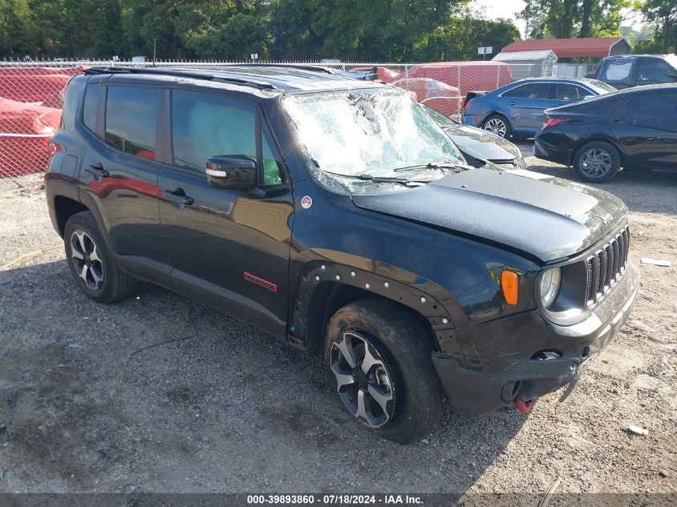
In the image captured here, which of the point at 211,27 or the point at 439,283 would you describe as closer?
the point at 439,283

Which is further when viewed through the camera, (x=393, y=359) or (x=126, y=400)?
(x=126, y=400)

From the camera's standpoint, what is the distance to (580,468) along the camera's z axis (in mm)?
3128

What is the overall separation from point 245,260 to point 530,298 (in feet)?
5.69

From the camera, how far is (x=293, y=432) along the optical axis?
3426 millimetres

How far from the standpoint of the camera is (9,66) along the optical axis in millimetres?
11403

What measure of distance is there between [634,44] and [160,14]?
38582mm

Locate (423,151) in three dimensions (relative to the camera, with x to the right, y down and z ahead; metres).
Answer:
(0.59, -0.70, 4.09)

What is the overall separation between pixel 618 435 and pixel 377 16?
43.9 metres

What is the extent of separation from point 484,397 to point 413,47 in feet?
144

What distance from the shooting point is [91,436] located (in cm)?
337

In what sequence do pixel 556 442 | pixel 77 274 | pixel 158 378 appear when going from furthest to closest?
pixel 77 274 → pixel 158 378 → pixel 556 442

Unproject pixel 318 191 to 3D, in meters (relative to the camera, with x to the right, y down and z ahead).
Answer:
(-0.11, -0.35, 3.30)

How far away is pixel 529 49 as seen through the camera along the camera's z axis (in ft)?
134

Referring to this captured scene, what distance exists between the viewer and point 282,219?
341cm

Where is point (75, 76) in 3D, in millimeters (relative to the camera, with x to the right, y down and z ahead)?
(-2249, -1518, 5072)

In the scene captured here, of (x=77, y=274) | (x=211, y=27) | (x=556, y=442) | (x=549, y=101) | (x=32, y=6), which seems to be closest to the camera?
(x=556, y=442)

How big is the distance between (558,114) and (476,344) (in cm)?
822

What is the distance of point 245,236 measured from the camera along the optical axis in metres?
3.60

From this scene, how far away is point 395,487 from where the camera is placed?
3.01 m

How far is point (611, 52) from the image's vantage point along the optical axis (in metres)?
43.1

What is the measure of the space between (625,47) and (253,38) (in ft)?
95.0

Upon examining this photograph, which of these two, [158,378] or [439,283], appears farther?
[158,378]
